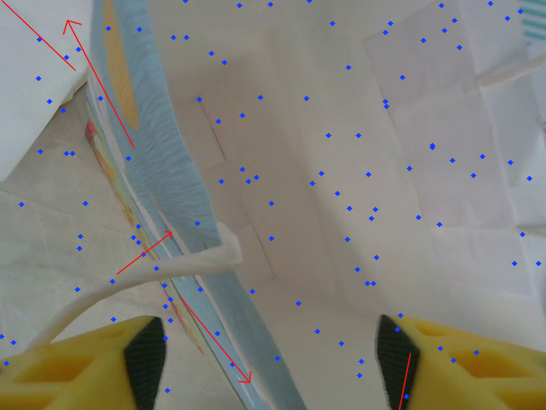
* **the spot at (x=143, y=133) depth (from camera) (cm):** 8.4
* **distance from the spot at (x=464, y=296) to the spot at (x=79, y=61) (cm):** 27.9
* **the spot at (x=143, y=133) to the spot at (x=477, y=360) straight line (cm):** 9.2
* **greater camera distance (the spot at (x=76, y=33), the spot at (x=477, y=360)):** spot at (x=76, y=33)
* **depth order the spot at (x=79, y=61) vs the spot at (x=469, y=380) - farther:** spot at (x=79, y=61)
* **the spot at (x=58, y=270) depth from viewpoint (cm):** 27.3
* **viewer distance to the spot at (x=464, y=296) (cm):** 17.7
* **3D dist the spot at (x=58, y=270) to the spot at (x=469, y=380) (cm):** 30.0
